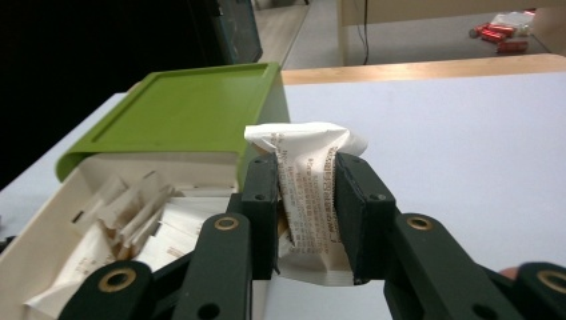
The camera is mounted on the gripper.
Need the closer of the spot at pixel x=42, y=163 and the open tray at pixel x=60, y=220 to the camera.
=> open tray at pixel x=60, y=220
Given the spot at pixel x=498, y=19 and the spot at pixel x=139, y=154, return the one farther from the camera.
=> spot at pixel x=498, y=19
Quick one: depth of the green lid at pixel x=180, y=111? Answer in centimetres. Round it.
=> 23
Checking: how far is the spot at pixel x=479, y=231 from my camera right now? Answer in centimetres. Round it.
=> 24
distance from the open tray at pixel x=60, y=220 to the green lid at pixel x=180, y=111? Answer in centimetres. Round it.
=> 11
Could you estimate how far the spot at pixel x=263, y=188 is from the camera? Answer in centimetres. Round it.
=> 8
